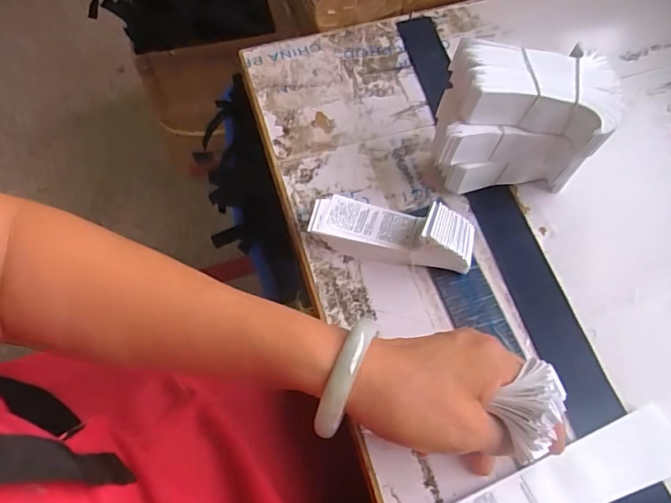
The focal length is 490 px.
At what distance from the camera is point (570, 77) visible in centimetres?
35.2

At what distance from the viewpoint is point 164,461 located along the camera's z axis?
32.0 cm

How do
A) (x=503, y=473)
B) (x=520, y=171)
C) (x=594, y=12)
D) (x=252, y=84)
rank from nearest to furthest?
1. (x=503, y=473)
2. (x=520, y=171)
3. (x=252, y=84)
4. (x=594, y=12)

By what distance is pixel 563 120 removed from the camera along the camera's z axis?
0.35 metres

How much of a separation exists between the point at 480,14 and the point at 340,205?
1.008ft

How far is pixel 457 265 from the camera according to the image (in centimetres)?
36.6

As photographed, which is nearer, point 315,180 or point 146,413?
point 146,413

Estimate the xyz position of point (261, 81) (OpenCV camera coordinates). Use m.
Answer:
(-0.073, -0.168, 0.486)

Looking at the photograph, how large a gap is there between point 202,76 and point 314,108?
0.69 m

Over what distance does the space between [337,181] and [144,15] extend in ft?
2.95

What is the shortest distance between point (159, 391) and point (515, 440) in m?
0.25

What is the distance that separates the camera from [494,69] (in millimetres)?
347

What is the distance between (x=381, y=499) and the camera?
0.31 metres

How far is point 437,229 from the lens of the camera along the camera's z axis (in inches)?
13.54

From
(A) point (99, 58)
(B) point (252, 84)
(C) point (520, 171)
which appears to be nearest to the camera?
(C) point (520, 171)

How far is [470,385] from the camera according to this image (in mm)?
259

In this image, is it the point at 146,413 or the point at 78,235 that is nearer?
the point at 78,235

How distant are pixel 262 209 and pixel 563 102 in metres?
0.65

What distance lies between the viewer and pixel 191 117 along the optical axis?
1166 mm

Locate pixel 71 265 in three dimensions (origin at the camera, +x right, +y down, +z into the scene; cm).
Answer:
(-15.0, 0.8, 27.9)

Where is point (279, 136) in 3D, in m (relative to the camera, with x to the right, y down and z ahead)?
(-0.051, -0.105, 0.453)

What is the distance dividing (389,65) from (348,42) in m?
0.06

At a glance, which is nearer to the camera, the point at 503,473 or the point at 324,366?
the point at 324,366
